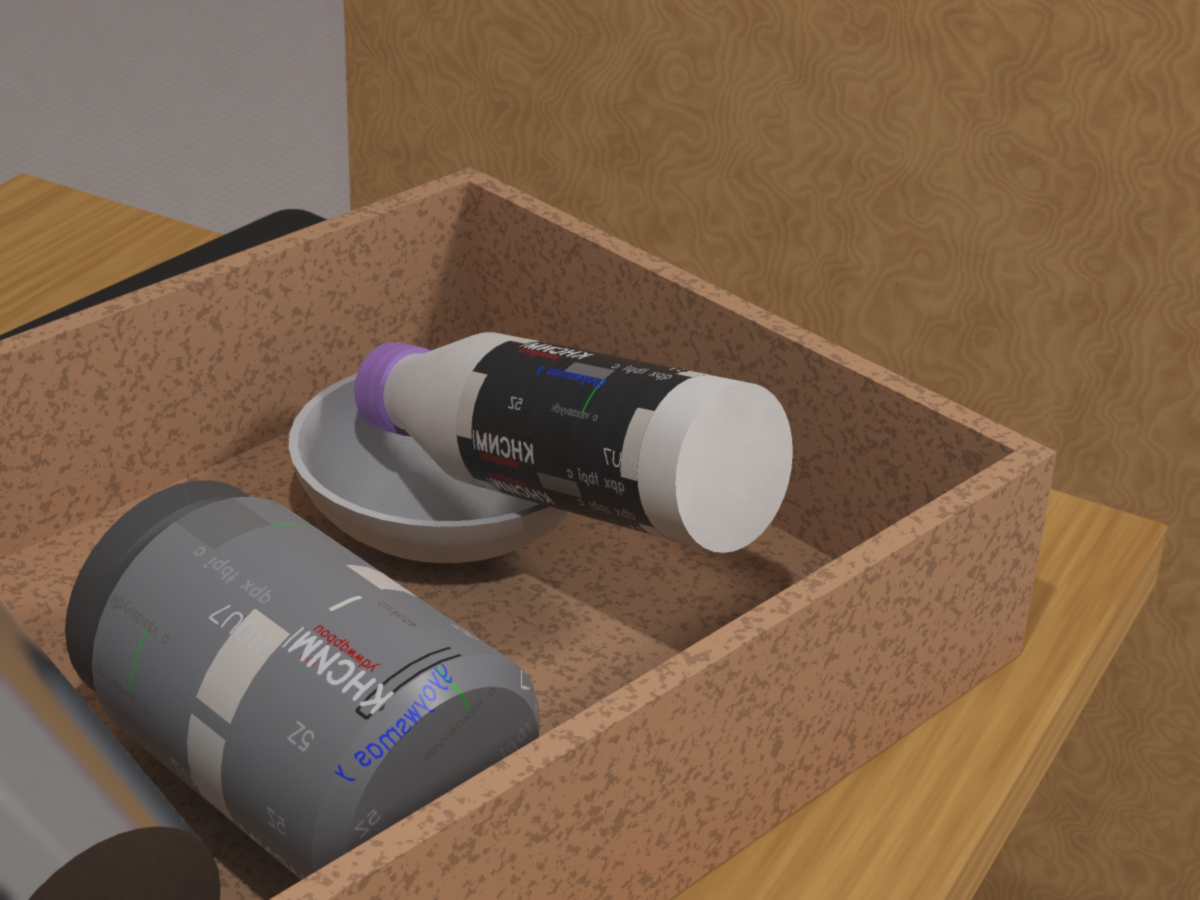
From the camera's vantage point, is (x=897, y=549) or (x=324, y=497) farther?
(x=324, y=497)

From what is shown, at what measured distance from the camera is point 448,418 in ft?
2.17

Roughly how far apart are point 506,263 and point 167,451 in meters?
0.14

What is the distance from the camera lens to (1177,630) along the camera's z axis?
1.07m

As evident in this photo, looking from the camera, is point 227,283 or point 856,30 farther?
point 856,30

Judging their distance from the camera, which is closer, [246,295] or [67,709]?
[67,709]

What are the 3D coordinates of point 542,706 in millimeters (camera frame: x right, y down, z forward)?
(-17, 76, 636)

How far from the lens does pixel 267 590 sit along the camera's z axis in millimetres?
553

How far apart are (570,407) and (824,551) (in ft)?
0.41

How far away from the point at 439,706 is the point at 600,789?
0.04 metres

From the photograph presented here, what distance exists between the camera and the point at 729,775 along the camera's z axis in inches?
22.42

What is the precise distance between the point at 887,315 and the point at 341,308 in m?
0.39

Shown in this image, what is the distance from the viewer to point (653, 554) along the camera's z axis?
70.4 cm

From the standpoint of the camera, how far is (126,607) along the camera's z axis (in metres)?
0.57

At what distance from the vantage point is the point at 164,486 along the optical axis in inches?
28.64

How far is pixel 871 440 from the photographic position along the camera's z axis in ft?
2.21

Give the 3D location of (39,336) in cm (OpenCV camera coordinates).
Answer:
(-17.5, -3.6, 66.8)
